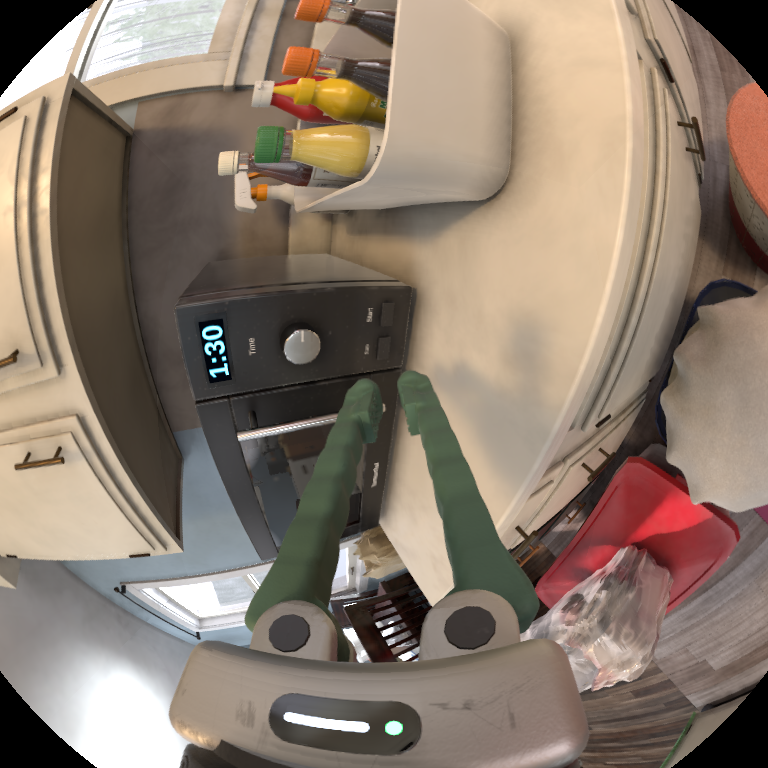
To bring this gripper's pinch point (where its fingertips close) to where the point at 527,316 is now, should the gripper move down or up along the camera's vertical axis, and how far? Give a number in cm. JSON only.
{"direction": "up", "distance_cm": 6.4}

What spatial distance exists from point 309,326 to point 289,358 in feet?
0.129

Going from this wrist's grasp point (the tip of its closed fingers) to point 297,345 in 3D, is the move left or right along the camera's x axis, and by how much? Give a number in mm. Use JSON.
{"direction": "left", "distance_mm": 91}

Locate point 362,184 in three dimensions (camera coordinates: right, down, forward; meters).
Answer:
(-0.015, -0.138, 0.167)

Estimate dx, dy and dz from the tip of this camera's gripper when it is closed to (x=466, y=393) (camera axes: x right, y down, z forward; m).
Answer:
(0.086, 0.003, 0.132)

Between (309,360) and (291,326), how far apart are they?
4.1 centimetres

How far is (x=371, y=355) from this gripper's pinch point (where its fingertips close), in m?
0.190

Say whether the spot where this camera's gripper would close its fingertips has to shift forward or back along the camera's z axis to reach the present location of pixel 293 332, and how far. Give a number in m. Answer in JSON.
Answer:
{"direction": "forward", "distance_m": 0.100}

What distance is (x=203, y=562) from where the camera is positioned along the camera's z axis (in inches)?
37.92

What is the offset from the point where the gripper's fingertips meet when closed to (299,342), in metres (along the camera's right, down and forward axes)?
(-0.089, -0.049, 0.108)

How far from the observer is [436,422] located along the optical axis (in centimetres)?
11.6

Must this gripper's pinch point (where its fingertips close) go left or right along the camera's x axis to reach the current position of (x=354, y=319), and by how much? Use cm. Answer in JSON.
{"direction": "left", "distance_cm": 3.7}

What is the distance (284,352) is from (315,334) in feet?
0.120

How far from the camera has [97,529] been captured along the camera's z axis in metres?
0.316

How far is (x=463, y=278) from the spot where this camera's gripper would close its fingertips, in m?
0.174

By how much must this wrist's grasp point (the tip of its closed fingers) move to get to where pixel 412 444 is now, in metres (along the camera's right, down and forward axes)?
(0.039, 0.085, 0.256)

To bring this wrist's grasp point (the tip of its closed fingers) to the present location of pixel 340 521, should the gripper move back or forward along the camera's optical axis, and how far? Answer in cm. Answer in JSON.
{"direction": "back", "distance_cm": 8.8}

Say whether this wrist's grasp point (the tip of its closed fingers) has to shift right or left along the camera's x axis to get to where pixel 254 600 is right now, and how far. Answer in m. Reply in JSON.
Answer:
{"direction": "left", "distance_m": 0.034}

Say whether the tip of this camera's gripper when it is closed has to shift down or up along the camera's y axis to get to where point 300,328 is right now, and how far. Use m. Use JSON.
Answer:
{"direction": "up", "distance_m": 0.063}

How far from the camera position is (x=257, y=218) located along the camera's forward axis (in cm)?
52.0
